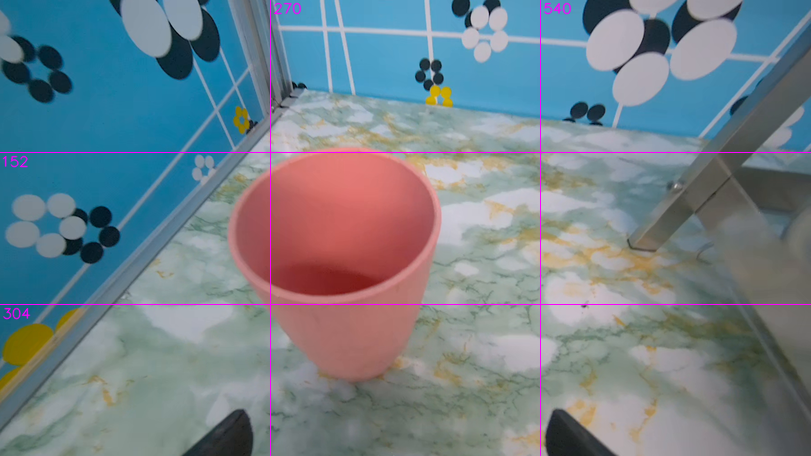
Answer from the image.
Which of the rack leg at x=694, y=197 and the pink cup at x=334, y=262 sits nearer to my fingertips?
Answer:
The pink cup
